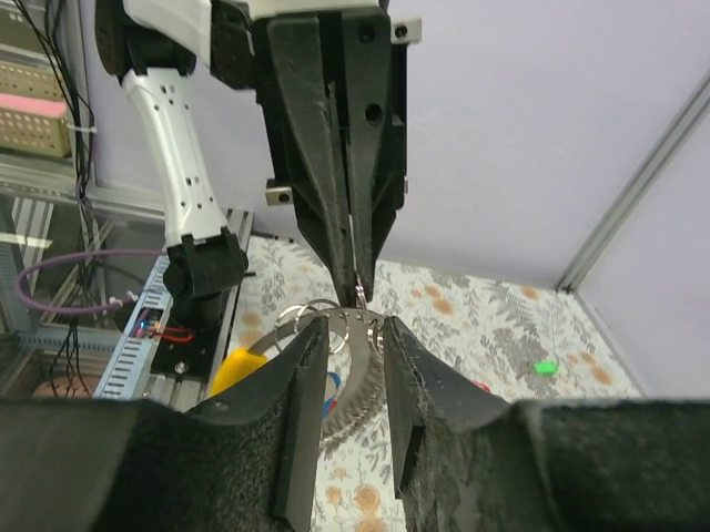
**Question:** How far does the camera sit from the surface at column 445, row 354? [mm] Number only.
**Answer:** 692

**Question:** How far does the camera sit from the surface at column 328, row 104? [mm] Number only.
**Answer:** 185

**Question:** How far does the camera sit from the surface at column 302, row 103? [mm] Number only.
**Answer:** 184

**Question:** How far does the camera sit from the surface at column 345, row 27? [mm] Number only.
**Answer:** 180

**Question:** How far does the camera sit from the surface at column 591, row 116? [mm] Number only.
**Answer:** 771

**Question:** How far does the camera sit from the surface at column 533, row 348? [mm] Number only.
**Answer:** 766

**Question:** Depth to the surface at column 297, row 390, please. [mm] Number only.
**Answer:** 87

